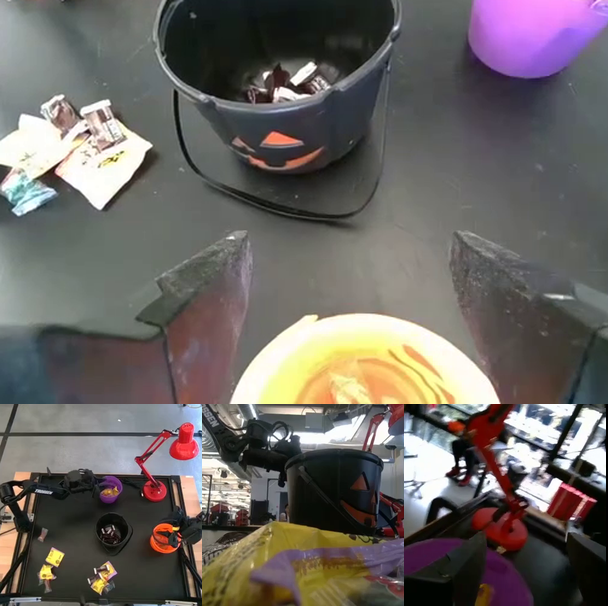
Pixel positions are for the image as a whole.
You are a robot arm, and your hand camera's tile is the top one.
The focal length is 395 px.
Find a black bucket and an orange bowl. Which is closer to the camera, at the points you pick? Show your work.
Black bucket: at (278, 68), depth ~ 40.1 cm
Orange bowl: at (352, 362), depth ~ 29.0 cm
Compare the depths: 29.0 < 40.1
Closer: orange bowl
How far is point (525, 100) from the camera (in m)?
0.390
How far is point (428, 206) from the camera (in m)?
0.351
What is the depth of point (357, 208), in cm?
35.6
